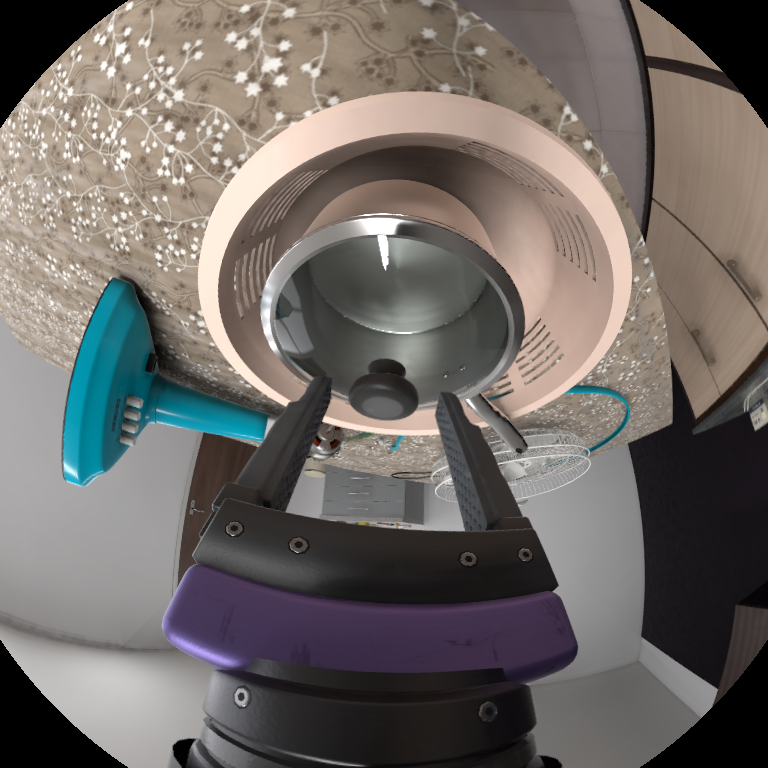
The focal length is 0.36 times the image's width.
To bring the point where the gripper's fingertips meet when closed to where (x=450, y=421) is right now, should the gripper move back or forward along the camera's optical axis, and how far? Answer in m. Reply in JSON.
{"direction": "back", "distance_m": 0.033}

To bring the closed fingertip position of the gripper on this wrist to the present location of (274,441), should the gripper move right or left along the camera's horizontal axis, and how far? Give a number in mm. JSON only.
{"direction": "left", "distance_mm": 42}

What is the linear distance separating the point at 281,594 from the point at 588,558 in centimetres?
277.6

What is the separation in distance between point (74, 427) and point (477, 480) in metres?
0.390

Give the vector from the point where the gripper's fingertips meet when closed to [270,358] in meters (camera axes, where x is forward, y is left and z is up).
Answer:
(0.091, 0.113, 0.033)

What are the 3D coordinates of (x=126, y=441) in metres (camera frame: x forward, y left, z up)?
(0.254, 0.346, -0.077)

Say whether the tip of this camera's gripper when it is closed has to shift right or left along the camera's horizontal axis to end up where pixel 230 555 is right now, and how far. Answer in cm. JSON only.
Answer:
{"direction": "left", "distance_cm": 3.2}

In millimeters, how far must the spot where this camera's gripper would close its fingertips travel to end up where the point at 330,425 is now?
335

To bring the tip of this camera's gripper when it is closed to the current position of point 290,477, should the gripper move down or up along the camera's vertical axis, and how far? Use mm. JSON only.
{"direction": "down", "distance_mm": 25}

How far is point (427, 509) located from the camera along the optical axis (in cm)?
247.9

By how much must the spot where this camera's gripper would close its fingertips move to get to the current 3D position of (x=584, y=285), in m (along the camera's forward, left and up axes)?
(0.002, -0.158, 0.086)

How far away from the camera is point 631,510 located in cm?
159.2

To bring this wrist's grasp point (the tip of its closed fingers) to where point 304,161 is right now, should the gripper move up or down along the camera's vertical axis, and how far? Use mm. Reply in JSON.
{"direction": "up", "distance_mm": 104}

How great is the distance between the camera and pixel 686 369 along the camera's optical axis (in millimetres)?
613

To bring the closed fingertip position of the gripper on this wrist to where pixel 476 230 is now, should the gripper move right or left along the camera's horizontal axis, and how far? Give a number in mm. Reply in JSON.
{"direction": "right", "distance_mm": 56}

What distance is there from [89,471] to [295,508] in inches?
130.19

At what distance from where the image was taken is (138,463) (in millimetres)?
1705

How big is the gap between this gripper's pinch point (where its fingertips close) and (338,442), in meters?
0.382

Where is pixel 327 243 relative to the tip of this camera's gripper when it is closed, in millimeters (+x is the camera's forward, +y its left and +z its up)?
(-46, 28, 76)

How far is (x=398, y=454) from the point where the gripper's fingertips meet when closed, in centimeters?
61.0
